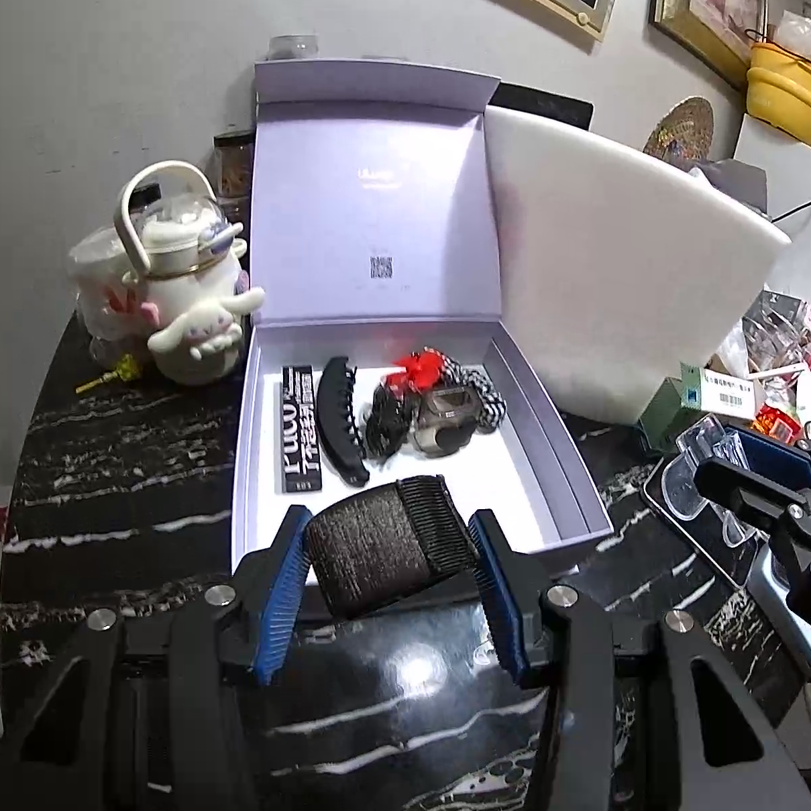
Suppose the black bar and the smoky clip switched positions. On which side of the black bar would the smoky clip then be, right or left?
A: left
B: right
Answer: A
Is it true that the part of the white foam board at column 624, row 272 is anywhere but the left half of the image?
A: yes
B: no
Answer: A
From the camera's view, which side of the smoky clip faces away from the black bar, left or right, so a sideways reach there won't hit the black bar?
A: left
B: right
Answer: B
Exchanging the white character kettle with the dark brown hair comb, does the white character kettle travel toward the image's left or right side?
A: right
B: left
Answer: A
Suppose the white character kettle stays put and the red bow is blown toward it. Would the red bow drift to the right in the photo?
A: yes
B: no
Answer: B
